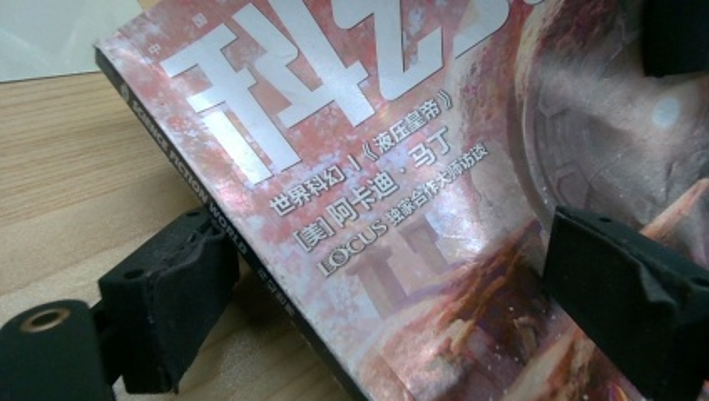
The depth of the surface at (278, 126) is 0.09 m.
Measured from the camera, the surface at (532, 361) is 0.08 m away.
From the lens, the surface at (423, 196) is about 0.09 m away.
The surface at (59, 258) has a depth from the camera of 0.09 m.
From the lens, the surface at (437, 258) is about 0.09 m away.
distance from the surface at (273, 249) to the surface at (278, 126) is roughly 0.03 m
